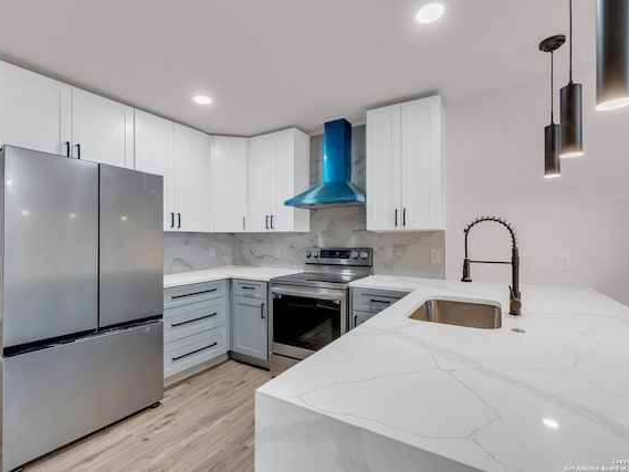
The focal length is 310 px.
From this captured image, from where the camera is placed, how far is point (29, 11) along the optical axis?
150cm

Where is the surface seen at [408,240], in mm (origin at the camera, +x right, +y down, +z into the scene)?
(856, 41, 2881)

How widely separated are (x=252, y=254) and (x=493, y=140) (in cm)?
269

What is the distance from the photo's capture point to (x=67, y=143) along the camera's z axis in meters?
2.11

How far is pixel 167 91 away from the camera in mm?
2351

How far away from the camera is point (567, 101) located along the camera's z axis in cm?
130

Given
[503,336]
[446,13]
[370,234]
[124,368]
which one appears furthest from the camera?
[370,234]

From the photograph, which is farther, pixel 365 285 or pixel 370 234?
pixel 370 234

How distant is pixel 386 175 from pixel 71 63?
2.34 meters

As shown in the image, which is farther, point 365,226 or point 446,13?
point 365,226

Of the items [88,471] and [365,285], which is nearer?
[88,471]

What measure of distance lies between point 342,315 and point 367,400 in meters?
1.83

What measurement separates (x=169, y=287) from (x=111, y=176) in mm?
961

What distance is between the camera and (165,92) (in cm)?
237

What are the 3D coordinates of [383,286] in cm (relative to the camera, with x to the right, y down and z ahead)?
(51, 38, 235)

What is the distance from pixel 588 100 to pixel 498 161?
0.64 meters

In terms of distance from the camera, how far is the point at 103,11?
151 centimetres

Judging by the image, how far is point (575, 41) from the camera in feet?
5.97

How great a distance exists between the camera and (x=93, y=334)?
1905mm

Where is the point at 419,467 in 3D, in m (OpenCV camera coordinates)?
(0.18, 0.39, 0.54)

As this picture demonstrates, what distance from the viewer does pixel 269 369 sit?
2.90 metres

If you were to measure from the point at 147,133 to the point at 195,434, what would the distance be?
7.85 feet

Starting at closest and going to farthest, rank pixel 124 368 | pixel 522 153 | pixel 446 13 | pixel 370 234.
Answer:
pixel 446 13
pixel 124 368
pixel 522 153
pixel 370 234
